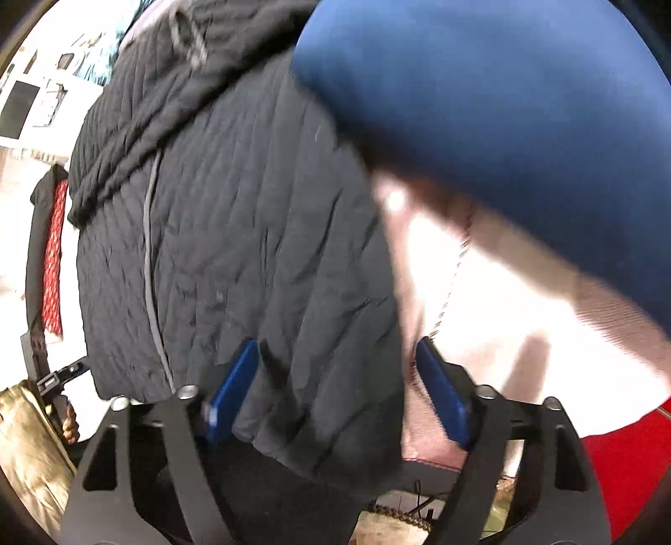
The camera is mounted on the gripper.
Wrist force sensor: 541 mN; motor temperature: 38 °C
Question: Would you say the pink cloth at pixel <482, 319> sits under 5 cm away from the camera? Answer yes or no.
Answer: no

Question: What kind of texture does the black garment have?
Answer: It has a quilted texture with narrow stitched lines.

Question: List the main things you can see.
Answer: Black quilted garment, pink fabric, blue fabric, red fabric, shiny gold material, gripper fingers

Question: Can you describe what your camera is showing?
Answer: A gripper with two blue-padded fingers is held over a black quilted garment, with pink and blue fabric beside it and other items around the edges.

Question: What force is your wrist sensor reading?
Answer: The wrist force sensor reads 541 mN.

